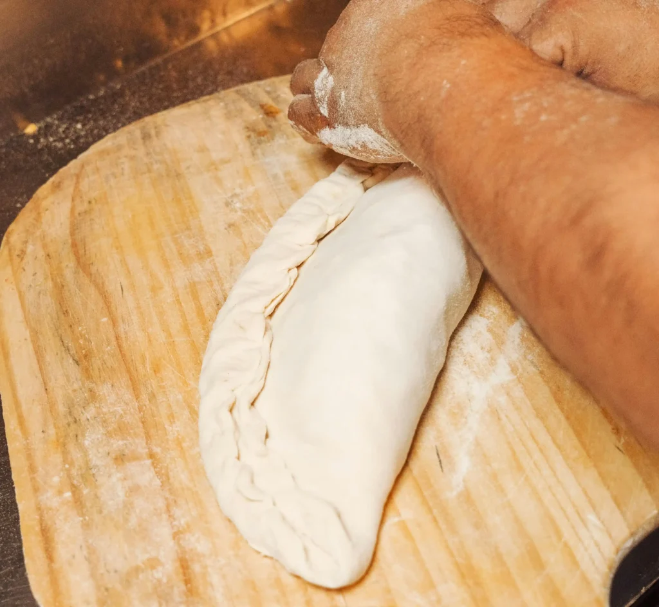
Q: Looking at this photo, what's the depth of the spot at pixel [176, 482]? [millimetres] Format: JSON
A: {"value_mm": 491}
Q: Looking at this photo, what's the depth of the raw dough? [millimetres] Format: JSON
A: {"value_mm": 482}
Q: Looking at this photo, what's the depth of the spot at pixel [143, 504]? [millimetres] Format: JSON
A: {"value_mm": 486}
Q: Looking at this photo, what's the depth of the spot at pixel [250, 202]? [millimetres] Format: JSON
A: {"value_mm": 586}
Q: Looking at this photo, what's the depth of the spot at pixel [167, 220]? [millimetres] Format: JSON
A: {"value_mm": 580}
